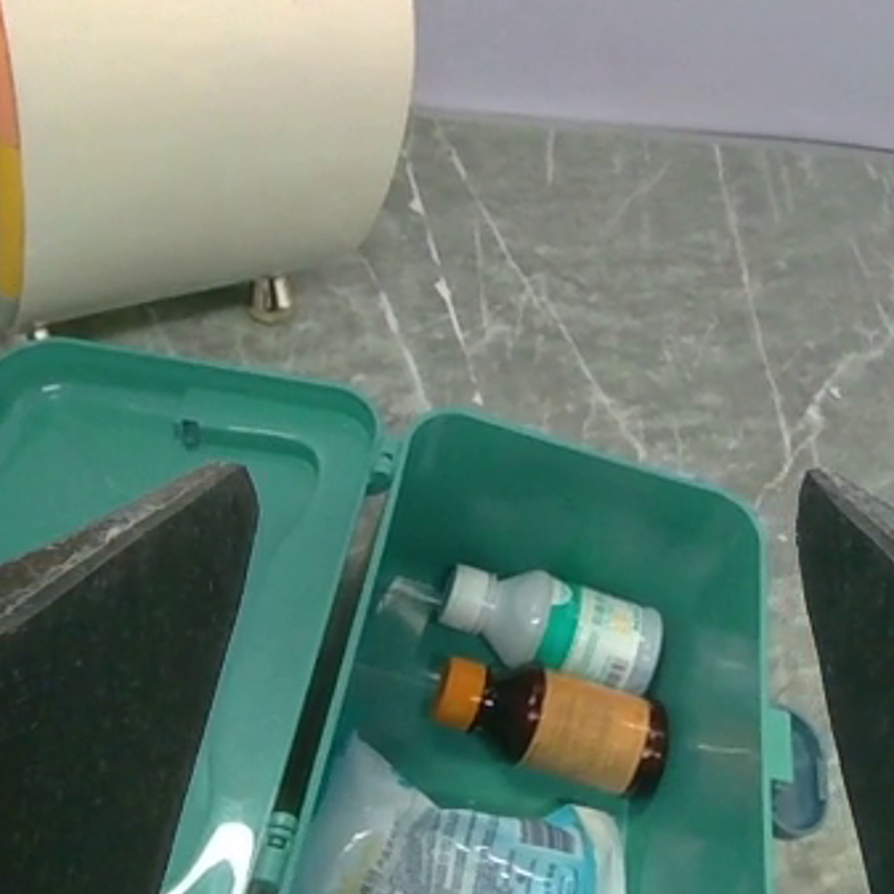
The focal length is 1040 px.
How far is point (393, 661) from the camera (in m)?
0.47
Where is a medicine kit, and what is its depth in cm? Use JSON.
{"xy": [72, 428], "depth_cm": 41.3}
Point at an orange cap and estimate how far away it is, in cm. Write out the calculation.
Position in the image: (462, 685)
Edges: (452, 724), (469, 657)
Apparent size = √((469 - 452)² + (724 - 657)²) = 69 px
True size ≈ 2.8 cm
Distance = focal length · true size / apparent size = 1040 · 2.8 / 69 = 42.2 cm
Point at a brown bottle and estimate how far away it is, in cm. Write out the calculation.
Position in the image: (561, 725)
Edges: (440, 689), (663, 756)
Apparent size = √((663 - 440)² + (756 - 689)²) = 233 px
True size ≈ 10.0 cm
Distance = focal length · true size / apparent size = 1040 · 10.0 / 233 = 44.6 cm
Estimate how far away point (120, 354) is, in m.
0.42
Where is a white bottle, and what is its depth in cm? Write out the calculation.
Position in the image: (584, 632)
Edges: (446, 600), (658, 648)
Apparent size = √((658 - 446)² + (648 - 600)²) = 217 px
True size ≈ 9.9 cm
Distance = focal length · true size / apparent size = 1040 · 9.9 / 217 = 47.4 cm
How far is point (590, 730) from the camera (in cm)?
43.9
